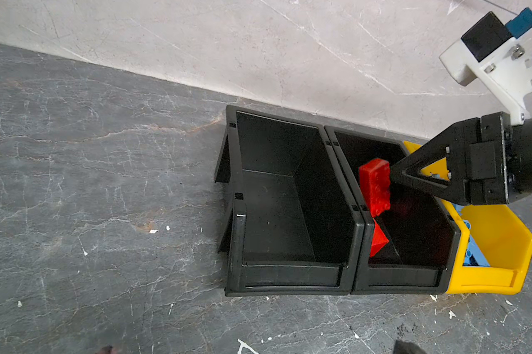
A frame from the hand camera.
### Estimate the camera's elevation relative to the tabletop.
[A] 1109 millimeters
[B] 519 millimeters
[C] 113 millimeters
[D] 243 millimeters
D

